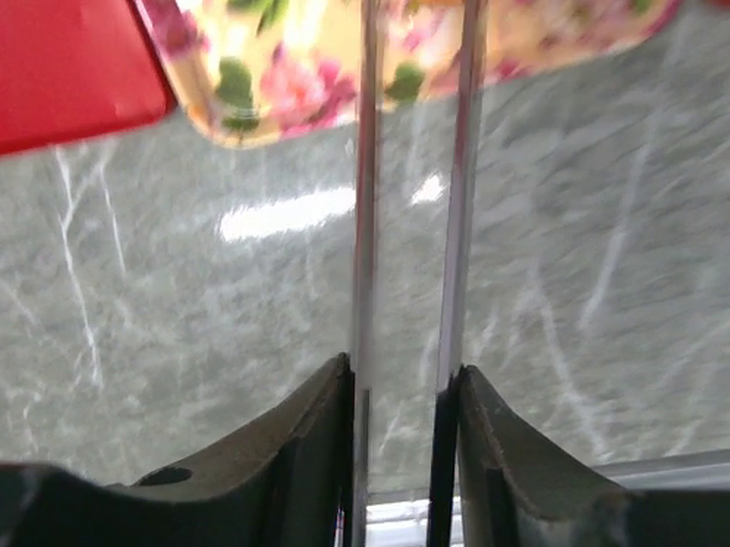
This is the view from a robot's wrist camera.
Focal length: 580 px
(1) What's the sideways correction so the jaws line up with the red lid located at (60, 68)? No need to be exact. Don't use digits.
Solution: Left: seventeen centimetres
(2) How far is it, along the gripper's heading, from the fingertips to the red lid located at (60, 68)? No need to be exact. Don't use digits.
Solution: Seventeen centimetres
